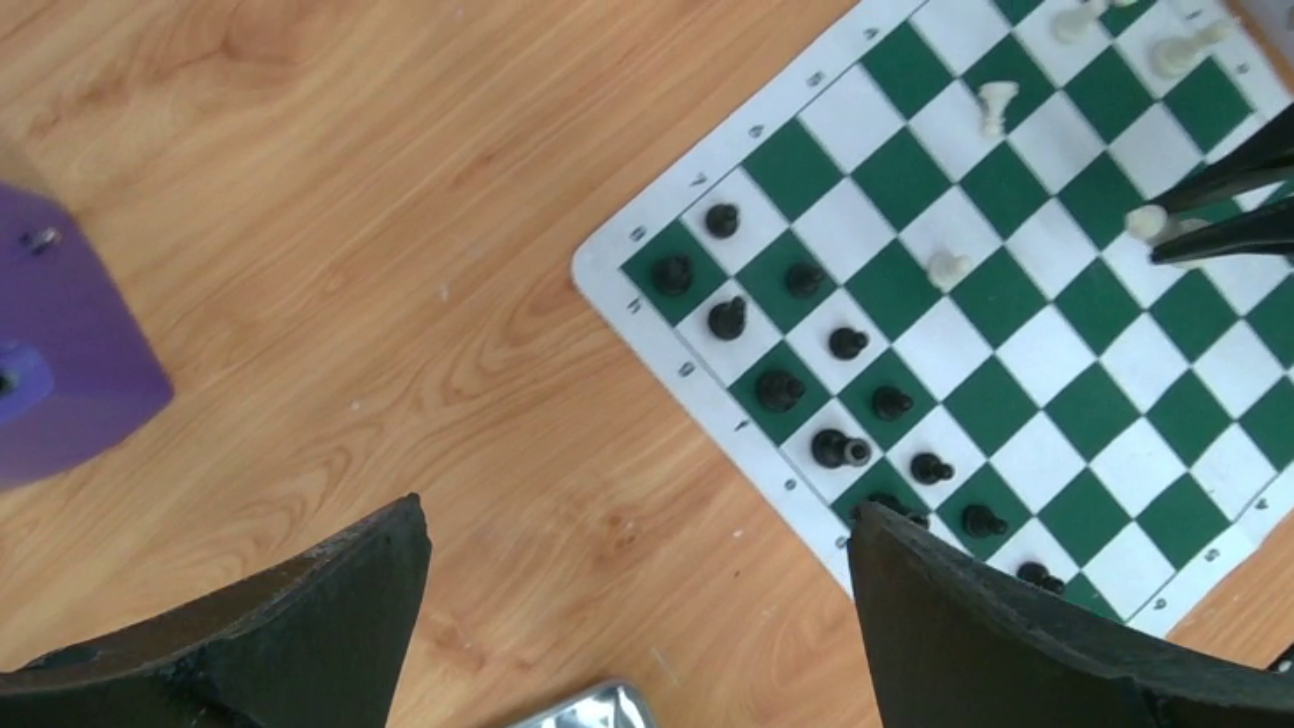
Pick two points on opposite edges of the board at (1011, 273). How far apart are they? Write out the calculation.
True size ≈ 33.4 cm
Edges: (811, 48), (1254, 547)
Size in pixels = √((1254 − 811)² + (547 − 48)²) = 667 px
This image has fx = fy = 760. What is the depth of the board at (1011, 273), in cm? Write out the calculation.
Distance from the camera = focal length × true size ÷ size in pixels = 760 × 33.4 ÷ 667 = 38.1 cm
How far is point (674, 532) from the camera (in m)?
0.35
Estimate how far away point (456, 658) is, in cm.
34.6
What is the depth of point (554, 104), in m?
0.34
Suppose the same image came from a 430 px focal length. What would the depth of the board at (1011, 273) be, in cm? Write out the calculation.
Distance from the camera = focal length × true size ÷ size in pixels = 430 × 33.4 ÷ 667 = 21.5 cm
